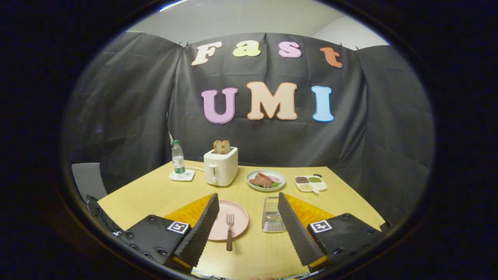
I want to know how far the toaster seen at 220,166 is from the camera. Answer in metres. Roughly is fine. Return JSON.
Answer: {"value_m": 0.53}
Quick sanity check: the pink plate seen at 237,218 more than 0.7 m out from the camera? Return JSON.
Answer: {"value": false}
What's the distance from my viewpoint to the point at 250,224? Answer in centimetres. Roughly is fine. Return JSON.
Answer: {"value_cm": 33}
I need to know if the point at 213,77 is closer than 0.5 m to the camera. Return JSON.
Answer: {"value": false}
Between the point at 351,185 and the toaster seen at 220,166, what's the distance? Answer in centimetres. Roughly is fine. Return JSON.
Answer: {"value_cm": 104}
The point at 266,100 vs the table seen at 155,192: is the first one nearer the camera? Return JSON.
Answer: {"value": false}
